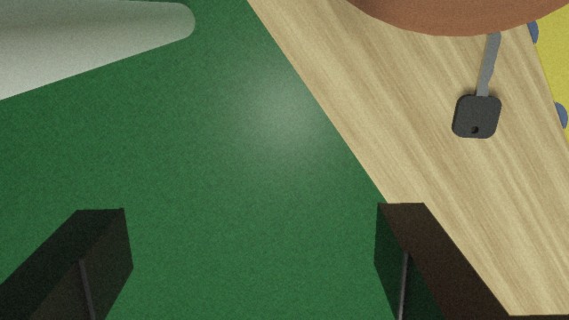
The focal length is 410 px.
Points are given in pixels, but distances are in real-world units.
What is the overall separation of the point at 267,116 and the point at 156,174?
1.238ft

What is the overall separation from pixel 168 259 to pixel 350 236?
0.590m

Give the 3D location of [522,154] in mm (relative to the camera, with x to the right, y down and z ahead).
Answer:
(125, -3, 217)

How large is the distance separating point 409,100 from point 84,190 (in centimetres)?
123.9

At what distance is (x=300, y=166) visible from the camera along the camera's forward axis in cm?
123.1

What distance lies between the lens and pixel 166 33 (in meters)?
0.813

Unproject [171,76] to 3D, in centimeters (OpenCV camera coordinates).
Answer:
(-31.0, -23.0, 113.2)

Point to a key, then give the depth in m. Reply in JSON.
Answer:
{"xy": [480, 102], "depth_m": 0.204}

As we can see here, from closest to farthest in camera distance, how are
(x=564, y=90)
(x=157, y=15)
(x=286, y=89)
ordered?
(x=564, y=90) < (x=157, y=15) < (x=286, y=89)

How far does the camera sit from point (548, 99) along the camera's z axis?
0.207 meters

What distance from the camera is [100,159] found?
121.2 cm

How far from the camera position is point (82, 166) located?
1.219 m

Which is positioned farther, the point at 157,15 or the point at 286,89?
the point at 286,89

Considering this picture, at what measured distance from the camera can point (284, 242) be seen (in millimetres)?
1320

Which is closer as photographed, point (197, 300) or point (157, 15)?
point (157, 15)

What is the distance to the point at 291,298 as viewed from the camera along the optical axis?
1395 millimetres

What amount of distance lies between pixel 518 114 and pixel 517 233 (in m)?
0.070

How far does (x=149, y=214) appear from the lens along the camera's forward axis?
4.191 ft
